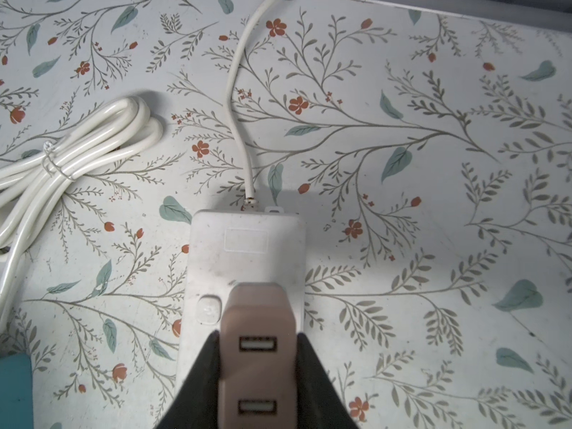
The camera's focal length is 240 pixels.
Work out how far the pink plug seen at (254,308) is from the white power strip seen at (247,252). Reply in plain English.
Best guess: 3.1in.
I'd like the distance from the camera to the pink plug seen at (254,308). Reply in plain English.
I'd estimate 3.2in.
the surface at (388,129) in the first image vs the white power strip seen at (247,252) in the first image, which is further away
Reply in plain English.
The surface at (388,129) in the first image lies farther out.
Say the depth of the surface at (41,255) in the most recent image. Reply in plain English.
Close to 7.1in.
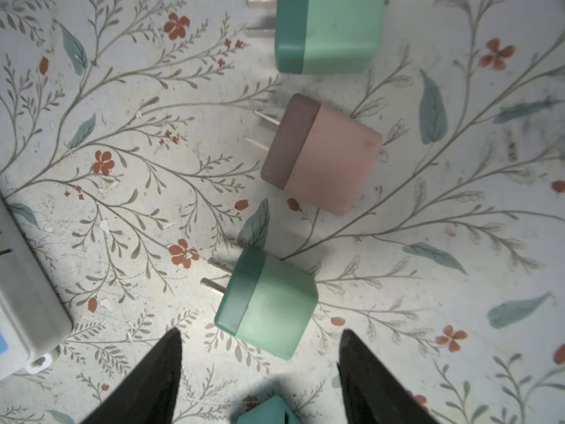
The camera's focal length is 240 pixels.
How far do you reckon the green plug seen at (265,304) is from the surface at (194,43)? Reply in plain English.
My estimate is 5.6in.
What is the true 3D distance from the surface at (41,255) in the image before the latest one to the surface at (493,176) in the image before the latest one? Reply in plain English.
Estimated: 14.4in.
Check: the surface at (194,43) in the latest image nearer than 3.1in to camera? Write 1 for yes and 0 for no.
0
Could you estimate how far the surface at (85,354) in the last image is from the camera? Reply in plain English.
It's about 6.5in away.
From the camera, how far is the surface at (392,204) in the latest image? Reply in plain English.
Close to 5.4in.
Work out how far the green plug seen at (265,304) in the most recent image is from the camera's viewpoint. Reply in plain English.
It's roughly 4.8in from the lens.
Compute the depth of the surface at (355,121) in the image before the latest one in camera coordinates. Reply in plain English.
Around 8.1in.
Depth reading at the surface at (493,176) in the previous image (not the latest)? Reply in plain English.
It's roughly 7.9in from the lens.
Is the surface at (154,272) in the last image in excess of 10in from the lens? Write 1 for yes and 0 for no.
0
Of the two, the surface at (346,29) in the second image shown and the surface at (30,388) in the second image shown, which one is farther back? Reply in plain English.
That's the surface at (30,388) in the second image shown.
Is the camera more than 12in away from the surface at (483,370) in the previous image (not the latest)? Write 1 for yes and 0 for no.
0
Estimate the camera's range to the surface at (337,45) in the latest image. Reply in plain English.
4.1in, roughly.
